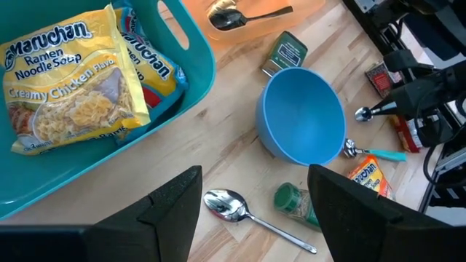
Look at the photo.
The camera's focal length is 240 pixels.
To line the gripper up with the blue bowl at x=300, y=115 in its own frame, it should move 10 cm to the right and 6 cm down.
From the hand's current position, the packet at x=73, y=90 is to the left.
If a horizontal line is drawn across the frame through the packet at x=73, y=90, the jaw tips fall below it.
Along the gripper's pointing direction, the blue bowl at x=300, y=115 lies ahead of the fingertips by 30 cm.
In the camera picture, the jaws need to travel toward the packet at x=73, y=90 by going up.
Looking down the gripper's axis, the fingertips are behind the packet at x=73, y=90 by 13 cm.
